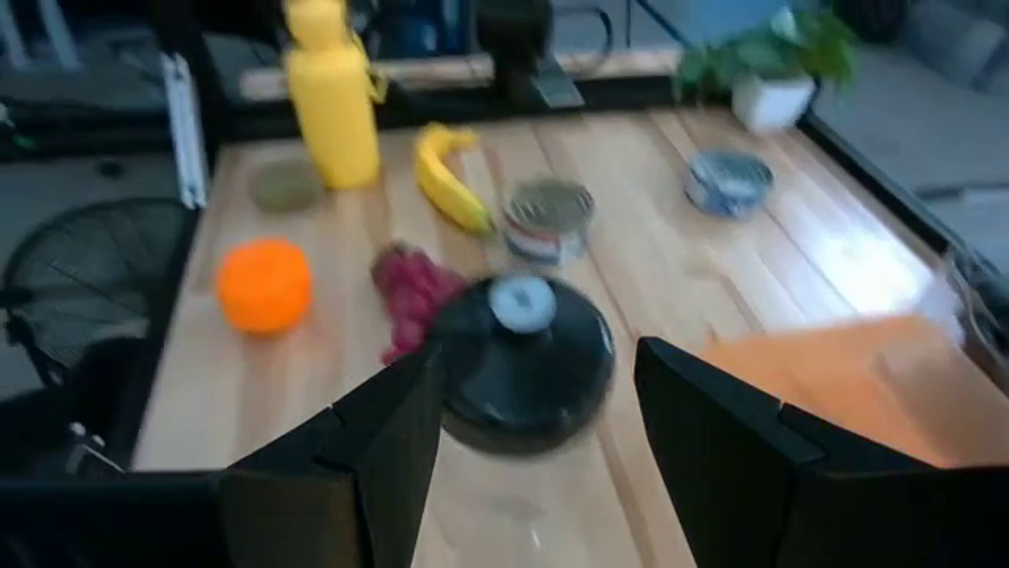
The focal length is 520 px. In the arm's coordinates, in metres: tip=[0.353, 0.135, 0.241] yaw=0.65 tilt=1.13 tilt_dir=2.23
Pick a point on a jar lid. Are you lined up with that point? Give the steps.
Jar lid: at (524, 363)
Spot straight below the gripper: below the image
Gap right in the image ≈ -0.005 m
Gap up in the image ≈ 0.028 m
Image right, in the arm's axes = (cos(yaw), sin(yaw)) = (cos(0.65), sin(0.65)) = (0.796, 0.605)
Image up, in the arm's axes = (-sin(yaw), cos(yaw)) = (-0.605, 0.796)
Move = gap right × image right + gap up × image up = -0.005 × (0.796, 0.605) + 0.028 × (-0.605, 0.796) = (-0.021, 0.019) m
New position = tip + move = (0.353, 0.135) + (-0.021, 0.019) = (0.332, 0.154) m
Length of the move = √((-0.021)² + 0.019²) = 0.028 m
Lined up (within 0.02 m)? 0.028 ≥ 0.02, so no
